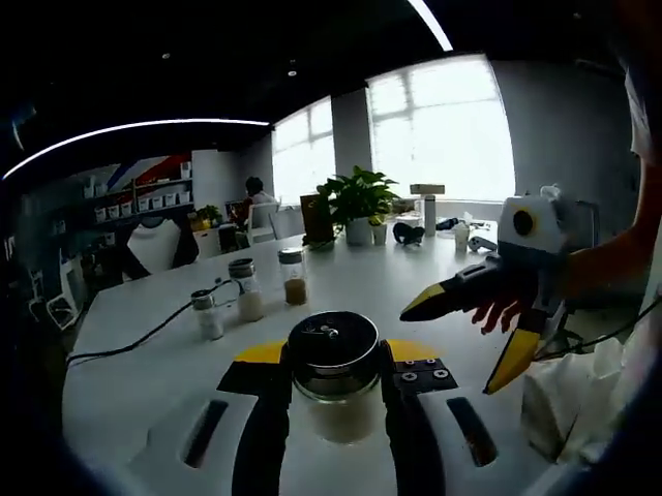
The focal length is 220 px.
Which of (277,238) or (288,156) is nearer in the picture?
(277,238)

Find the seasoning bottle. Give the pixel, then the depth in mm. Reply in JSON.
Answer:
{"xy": [333, 377], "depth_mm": 79}

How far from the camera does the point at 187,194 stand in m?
3.799

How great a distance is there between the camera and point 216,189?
4352mm

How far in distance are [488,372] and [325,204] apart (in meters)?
0.885

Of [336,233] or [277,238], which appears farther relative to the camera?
[277,238]

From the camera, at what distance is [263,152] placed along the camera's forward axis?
4.197 meters

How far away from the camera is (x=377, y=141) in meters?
2.542

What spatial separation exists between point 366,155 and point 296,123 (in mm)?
1726

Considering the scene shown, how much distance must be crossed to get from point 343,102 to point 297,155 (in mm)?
1315

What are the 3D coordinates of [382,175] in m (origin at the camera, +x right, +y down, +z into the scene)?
(0.197, -0.316, 0.926)

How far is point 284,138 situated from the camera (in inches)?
146.40

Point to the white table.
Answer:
[150,388]

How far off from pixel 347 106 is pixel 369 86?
45.6 centimetres

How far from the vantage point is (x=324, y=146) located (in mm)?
3138

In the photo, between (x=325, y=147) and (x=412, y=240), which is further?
(x=325, y=147)

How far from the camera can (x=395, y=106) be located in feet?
7.356

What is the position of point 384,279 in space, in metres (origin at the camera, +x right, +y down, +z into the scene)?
(0.125, 0.092, 0.576)

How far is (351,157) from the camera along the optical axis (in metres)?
2.801
